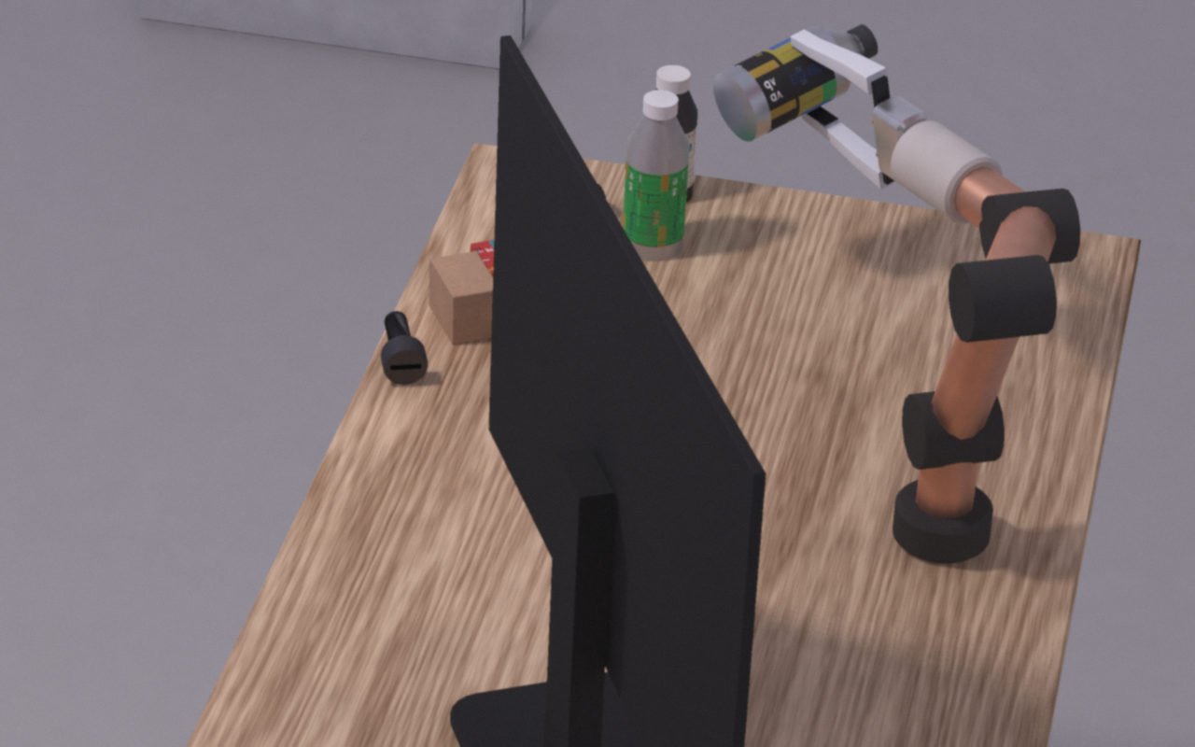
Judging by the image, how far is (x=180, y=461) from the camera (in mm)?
4729

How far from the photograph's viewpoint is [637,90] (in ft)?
18.124

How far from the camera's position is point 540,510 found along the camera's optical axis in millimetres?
2876

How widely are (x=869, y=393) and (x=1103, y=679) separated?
4.148 feet

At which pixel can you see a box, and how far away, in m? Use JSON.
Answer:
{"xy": [461, 296], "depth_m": 3.290}

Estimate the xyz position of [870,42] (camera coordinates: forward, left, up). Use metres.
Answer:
(3.364, -0.236, 0.286)

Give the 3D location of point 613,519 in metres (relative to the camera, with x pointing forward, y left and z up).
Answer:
(2.683, -0.011, -0.101)

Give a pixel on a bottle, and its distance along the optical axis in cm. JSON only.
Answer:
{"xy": [783, 83], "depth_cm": 331.2}

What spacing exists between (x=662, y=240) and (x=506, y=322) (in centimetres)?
55.0

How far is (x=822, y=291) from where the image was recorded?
340.9cm

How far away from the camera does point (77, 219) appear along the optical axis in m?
5.177

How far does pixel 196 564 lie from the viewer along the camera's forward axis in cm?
455.9

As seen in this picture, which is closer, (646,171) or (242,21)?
(646,171)

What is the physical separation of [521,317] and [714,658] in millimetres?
441

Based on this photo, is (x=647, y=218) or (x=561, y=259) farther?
(x=647, y=218)

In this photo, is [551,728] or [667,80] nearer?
[551,728]

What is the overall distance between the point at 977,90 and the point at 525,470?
276.8cm

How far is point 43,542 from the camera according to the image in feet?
15.033

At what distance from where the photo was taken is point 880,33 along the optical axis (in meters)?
5.691
